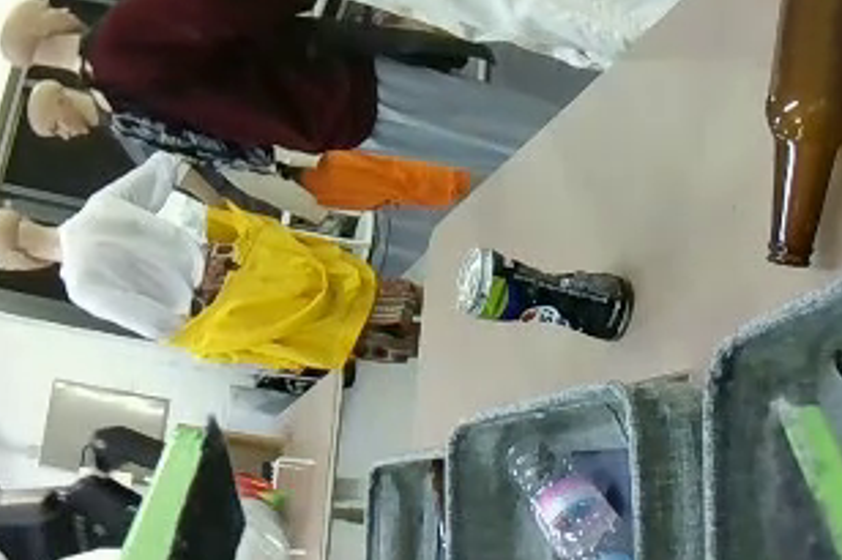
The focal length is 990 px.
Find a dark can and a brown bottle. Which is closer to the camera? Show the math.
Dark can: at (498, 285), depth ≈ 75.2 cm
Brown bottle: at (818, 39), depth ≈ 55.0 cm
Depths: 55.0 < 75.2
Closer: brown bottle
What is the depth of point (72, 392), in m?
5.504
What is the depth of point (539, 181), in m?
1.030
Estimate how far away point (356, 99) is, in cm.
222.7
